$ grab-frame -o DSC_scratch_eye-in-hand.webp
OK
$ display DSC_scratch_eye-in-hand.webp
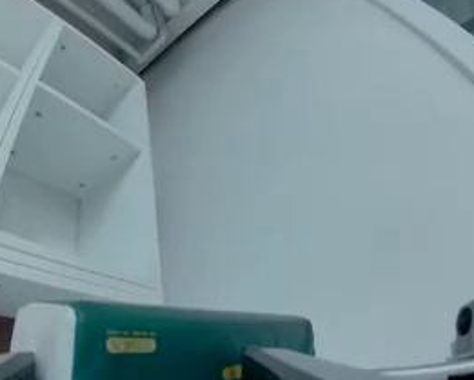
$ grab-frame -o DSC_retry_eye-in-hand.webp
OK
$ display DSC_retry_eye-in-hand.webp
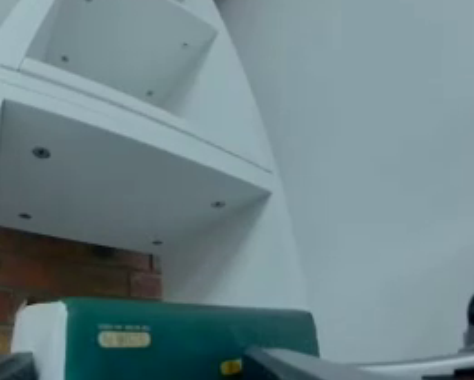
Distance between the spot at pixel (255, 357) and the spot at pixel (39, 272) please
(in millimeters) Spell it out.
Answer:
Three hundred eighty-three millimetres
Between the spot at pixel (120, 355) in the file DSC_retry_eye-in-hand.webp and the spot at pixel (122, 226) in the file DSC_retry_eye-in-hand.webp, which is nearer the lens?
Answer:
The spot at pixel (120, 355) in the file DSC_retry_eye-in-hand.webp
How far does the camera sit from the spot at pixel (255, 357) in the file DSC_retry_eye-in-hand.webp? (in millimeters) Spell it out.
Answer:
One hundred millimetres
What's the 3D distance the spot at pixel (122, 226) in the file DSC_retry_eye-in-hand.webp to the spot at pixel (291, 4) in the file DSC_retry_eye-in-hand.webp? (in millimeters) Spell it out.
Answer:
Nine hundred nineteen millimetres
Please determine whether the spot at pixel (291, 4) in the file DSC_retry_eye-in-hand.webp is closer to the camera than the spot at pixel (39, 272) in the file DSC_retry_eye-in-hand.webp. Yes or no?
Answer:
No
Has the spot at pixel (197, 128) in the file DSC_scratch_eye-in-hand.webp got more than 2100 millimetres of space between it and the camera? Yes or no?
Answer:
No
